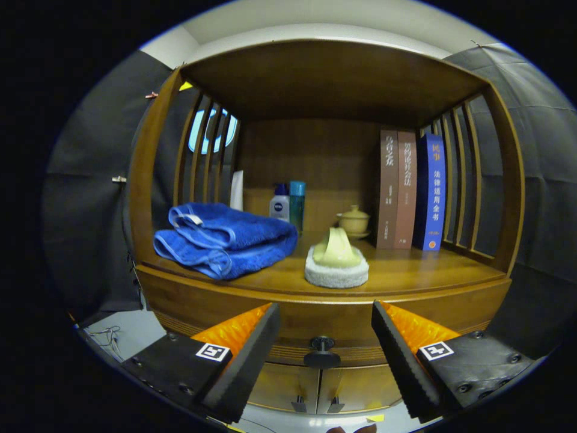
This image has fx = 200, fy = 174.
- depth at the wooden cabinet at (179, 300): 7.9 inches.
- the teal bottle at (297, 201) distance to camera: 17.5 inches.
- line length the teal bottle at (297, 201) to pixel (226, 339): 15.0 inches.
